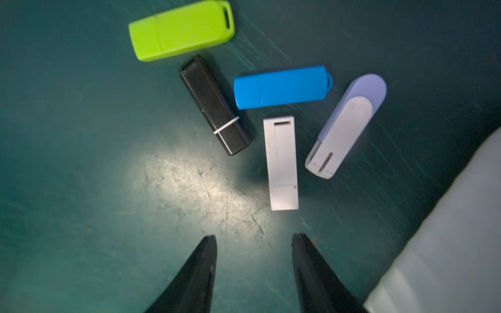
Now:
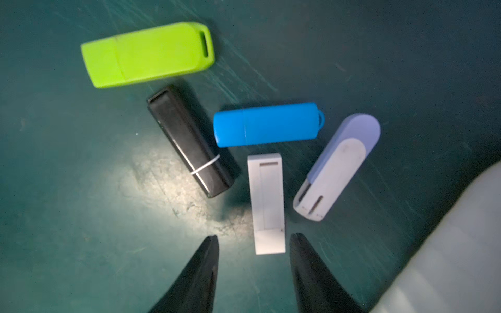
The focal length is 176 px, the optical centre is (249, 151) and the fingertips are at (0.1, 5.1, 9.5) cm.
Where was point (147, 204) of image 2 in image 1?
[176, 164]
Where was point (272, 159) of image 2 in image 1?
[285, 119]
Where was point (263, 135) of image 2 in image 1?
[277, 97]
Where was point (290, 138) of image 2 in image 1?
[301, 99]
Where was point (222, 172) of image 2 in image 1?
[241, 132]
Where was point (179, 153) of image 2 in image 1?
[204, 115]
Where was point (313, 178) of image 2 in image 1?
[323, 135]
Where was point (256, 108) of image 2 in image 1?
[270, 73]
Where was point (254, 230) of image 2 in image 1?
[269, 187]
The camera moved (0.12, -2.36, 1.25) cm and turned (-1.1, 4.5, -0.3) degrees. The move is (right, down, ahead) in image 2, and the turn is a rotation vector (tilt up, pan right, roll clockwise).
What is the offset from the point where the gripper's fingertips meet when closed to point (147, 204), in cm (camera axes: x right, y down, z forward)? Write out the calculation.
Match in image 1: (176, 164)
Lens distortion: small
Without the rotation = (176, 164) rotated by (1.1, -4.5, 0.3) degrees = (159, 161)
Disparity in y = 161 − 204 = -43 px
Pixels from centre = 161 − 151 = 10 px
Depth = (focal length × move down − pixels from centre × move ahead) / disparity = (176 × (-2.36) − 10 × 1.25) / (-43) = (-415.36 − 12.5) / (-43) = -427.86 / (-43) = 10.0 cm
Right of the camera ≈ -5.8 cm
Down from the camera ≈ 2.8 cm
From the fingertips = (right, down, depth) − fingertips = (-5.8, 2.8, 10.0) − (0.1, 5.1, 9.5) = (-5.9, -2.3, 0.5) cm
Is that point where the fingertips would close? no
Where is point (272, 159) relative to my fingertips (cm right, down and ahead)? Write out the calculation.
Match in image 1: (285, 119)
Lens distortion: small
Without the rotation = (285, 119) rotated by (1.1, -4.5, 0.3) degrees = (271, 116)
Disparity in y = 116 − 159 = -43 px
Pixels from centre = 116 − 151 = -35 px
Depth = (focal length × move down − pixels from centre × move ahead) / disparity = (176 × (-2.36) − (-35) × 1.25) / (-43) = (-415.36 − (-43.75)) / (-43) = -371.61 / (-43) = 8.6 cm
Right of the camera = (x − centre x) × depth / focal length = (272 − 249) × 8.6 / 176 = 1.1 cm
Down from the camera = (y − centre y) × depth / focal length = (159 − 151) × 8.6 / 176 = 0.4 cm
From the fingertips = (right, down, depth) − fingertips = (1.1, 0.4, 8.6) − (0.1, 5.1, 9.5) = (1.0, -4.7, -0.9) cm
Is that point where the fingertips would close? no
